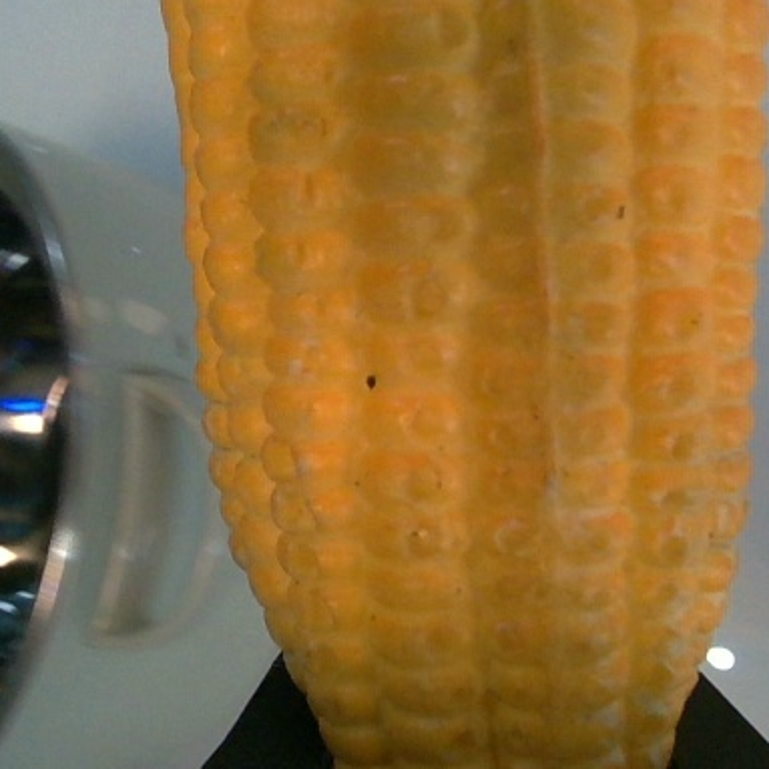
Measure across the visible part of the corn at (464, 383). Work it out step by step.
True size ≈ 4.7 cm
Edges: (199, 383), (751, 383)
Size in pixels = 751 - 199 = 552 px
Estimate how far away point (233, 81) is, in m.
0.062
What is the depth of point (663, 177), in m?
0.060
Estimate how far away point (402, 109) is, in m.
0.058
